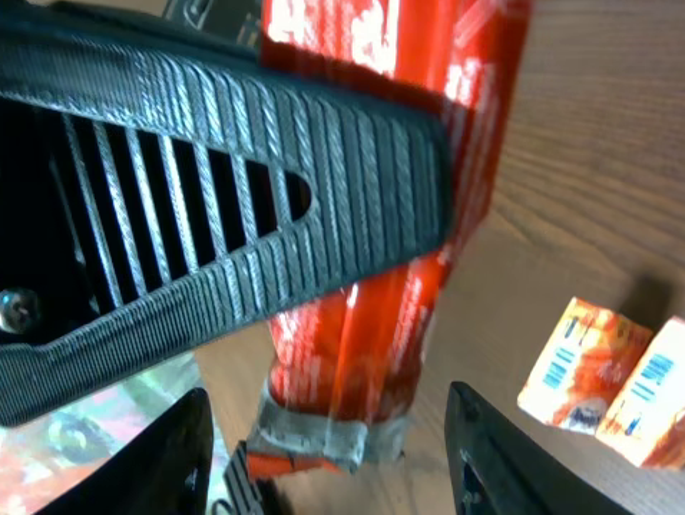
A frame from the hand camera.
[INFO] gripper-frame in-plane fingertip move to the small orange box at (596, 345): right 15.4 cm, down 8.2 cm
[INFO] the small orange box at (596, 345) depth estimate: 25.9 cm
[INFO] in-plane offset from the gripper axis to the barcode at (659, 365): right 16.8 cm, down 7.3 cm
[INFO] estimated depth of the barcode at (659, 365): 22.8 cm
